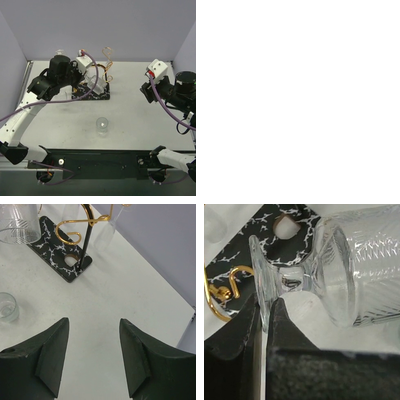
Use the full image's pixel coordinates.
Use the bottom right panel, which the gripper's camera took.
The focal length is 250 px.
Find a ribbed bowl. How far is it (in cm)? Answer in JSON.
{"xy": [397, 267], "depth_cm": 11.8}
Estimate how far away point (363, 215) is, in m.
0.130
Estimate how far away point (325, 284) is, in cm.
13.0
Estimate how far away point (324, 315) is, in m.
0.464
